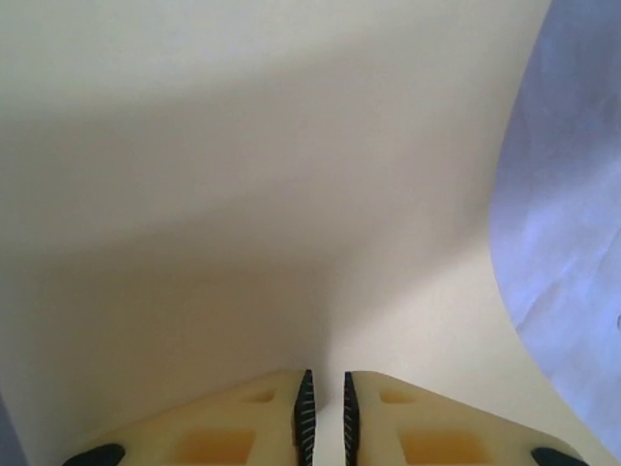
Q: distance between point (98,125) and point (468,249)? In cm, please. 8.2 cm
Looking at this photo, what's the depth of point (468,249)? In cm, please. 11.6 cm
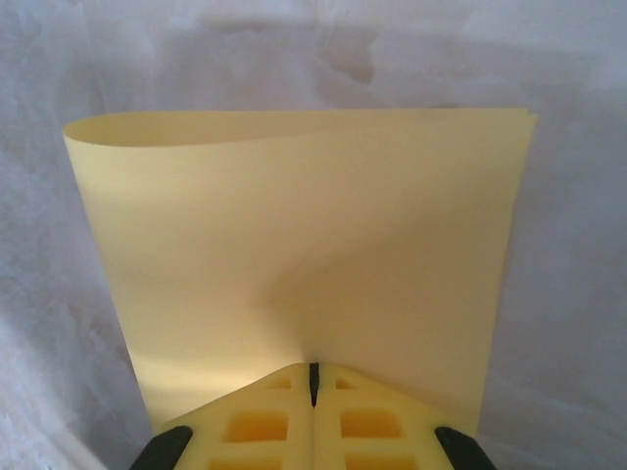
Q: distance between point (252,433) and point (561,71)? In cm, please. 8.2 cm
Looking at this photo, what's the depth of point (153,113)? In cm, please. 10.9 cm
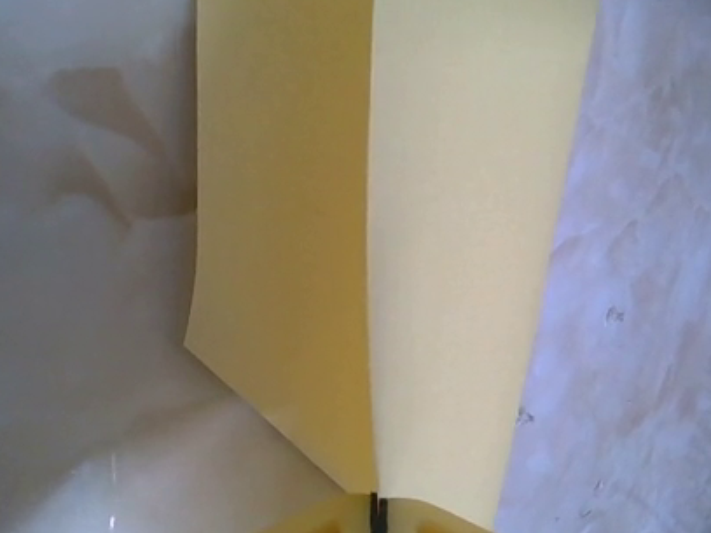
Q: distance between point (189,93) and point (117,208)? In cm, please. 1.8 cm
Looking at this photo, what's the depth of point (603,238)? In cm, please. 19.9 cm
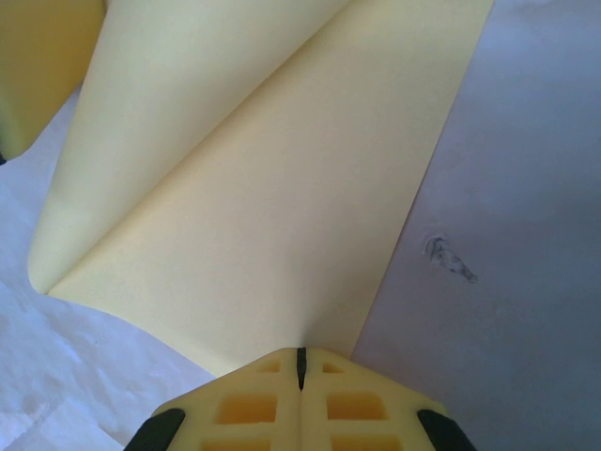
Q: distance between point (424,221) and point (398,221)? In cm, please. 0.5 cm
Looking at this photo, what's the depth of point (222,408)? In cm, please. 6.8 cm
